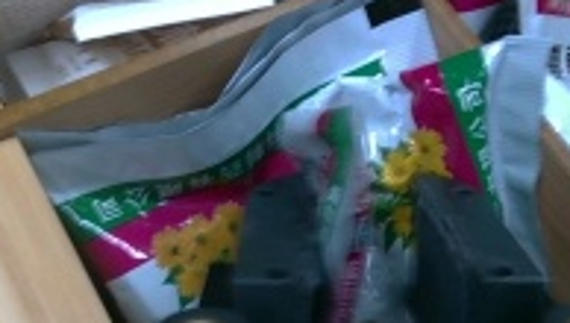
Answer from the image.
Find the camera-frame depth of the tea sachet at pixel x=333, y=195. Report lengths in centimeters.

Roughly 8.3 cm

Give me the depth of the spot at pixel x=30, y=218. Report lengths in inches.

Roughly 3.2 in

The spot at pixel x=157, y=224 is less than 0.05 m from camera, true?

No

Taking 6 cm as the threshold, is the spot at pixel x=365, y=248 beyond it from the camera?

Yes

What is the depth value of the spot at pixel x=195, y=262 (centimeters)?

Roughly 9.9 cm

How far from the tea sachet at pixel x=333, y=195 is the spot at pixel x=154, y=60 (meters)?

Roughly 0.033 m

